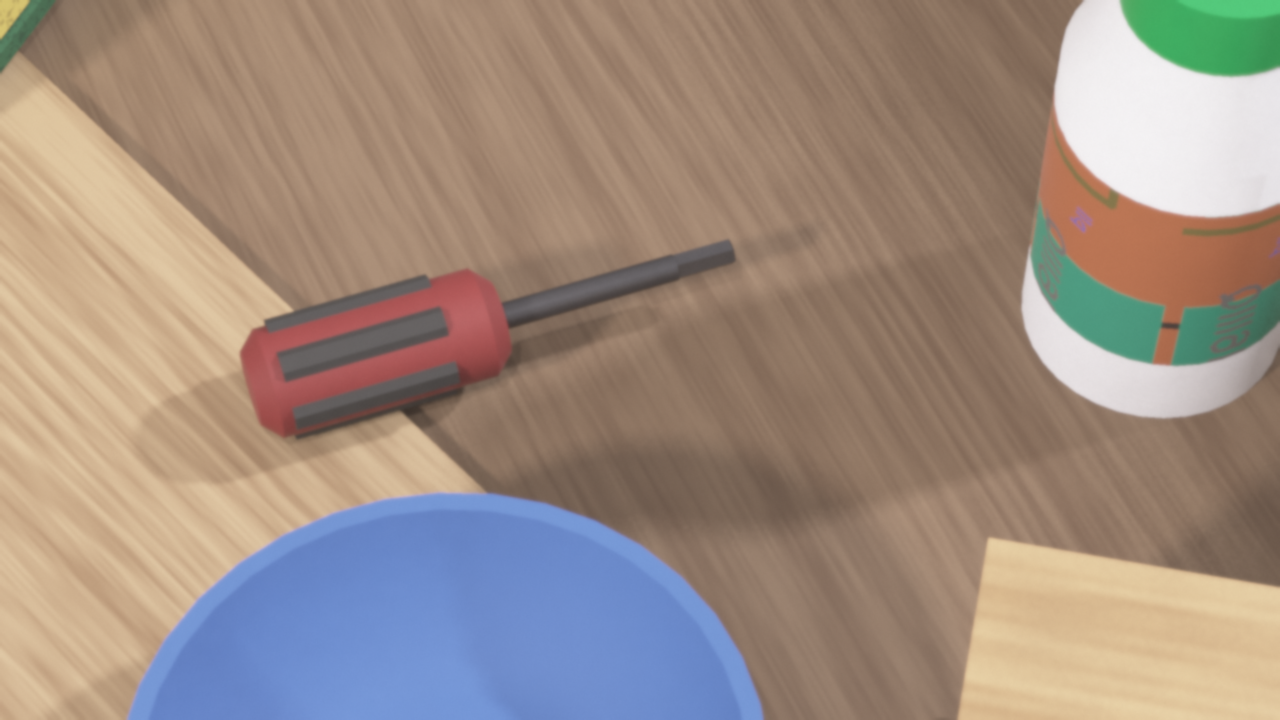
Between the screwdriver at pixel (x=416, y=341) and the surface at (x=313, y=621), how far is it, in mm? Reply in plain English.
Roughly 51 millimetres in a straight line.
Find the depth of the screwdriver at pixel (x=416, y=341). In mm, please. Reply in plain English.
The screwdriver at pixel (x=416, y=341) sits about 498 millimetres away.
Which sits further from the lens, the surface at (x=313, y=621) or the surface at (x=708, y=137)? Reply in plain English.
I'd go with the surface at (x=708, y=137).
